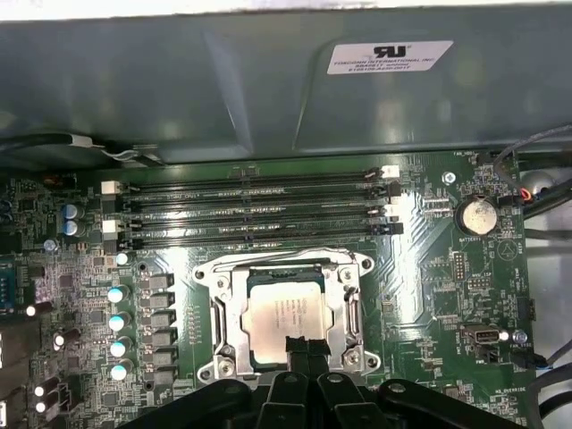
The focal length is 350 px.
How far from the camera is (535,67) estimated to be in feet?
0.348

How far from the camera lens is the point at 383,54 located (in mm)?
94

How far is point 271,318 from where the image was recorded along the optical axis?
19.4 centimetres

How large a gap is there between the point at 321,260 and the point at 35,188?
0.169 m

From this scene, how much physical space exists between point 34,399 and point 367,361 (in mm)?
188

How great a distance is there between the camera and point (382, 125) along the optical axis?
160 millimetres

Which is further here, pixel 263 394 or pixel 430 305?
pixel 430 305

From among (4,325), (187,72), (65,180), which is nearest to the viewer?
(187,72)

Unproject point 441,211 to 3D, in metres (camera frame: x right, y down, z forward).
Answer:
(0.091, -0.004, 0.208)

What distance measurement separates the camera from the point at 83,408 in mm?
197

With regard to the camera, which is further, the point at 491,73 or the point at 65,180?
the point at 65,180

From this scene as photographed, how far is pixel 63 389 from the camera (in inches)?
7.46

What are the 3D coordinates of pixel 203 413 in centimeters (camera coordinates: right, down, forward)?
(-2.3, 5.3, 9.6)

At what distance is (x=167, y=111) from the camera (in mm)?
132

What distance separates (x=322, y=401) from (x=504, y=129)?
158mm

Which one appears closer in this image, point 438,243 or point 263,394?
point 263,394

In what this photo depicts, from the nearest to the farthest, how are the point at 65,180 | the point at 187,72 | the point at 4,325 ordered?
the point at 187,72 → the point at 4,325 → the point at 65,180

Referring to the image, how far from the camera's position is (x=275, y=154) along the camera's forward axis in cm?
19.9

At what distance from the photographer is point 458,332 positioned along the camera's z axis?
0.675 ft

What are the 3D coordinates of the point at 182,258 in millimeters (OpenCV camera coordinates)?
(-59, 23, 201)

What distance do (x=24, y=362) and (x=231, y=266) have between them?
4.88 inches

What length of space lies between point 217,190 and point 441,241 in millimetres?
134

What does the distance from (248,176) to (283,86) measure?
0.315 feet
